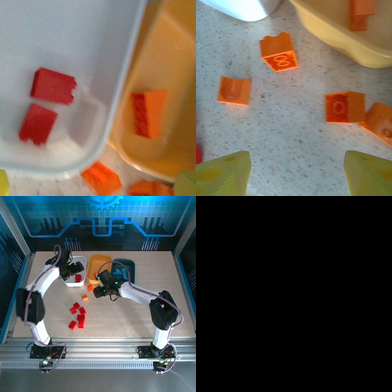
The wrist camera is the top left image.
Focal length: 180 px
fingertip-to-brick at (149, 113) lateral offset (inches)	3.0 right
